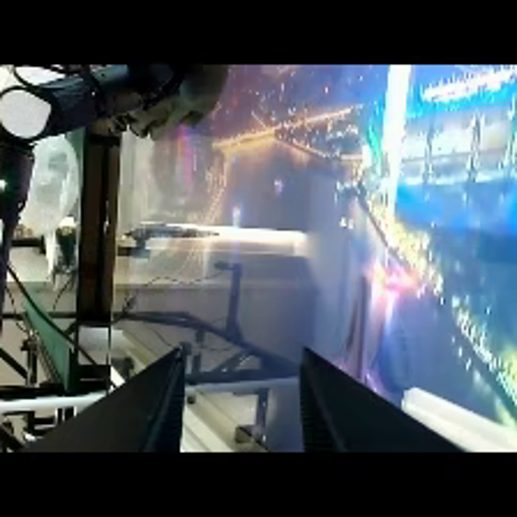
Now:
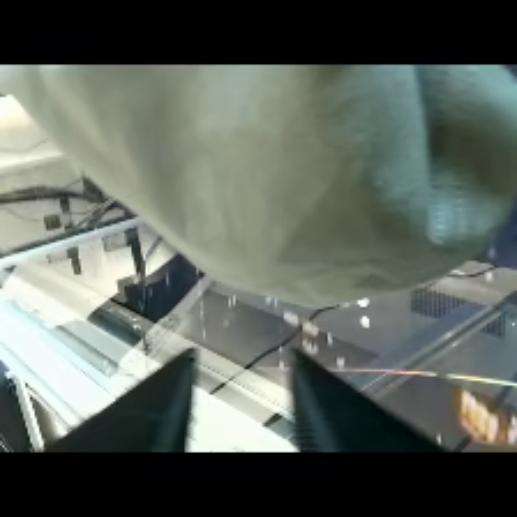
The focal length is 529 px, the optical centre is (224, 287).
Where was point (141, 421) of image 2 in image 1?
on the gripper
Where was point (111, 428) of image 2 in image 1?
on the gripper
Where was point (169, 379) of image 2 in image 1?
on the gripper
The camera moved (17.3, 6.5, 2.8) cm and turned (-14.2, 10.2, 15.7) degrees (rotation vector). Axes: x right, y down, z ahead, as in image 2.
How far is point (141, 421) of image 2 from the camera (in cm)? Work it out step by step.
In image 1: it moves with the camera, so can't triangulate
Depth by eye ≈ 11.3 cm
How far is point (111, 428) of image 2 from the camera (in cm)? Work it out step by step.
In image 1: it moves with the camera, so can't triangulate
Depth by eye ≈ 11.0 cm
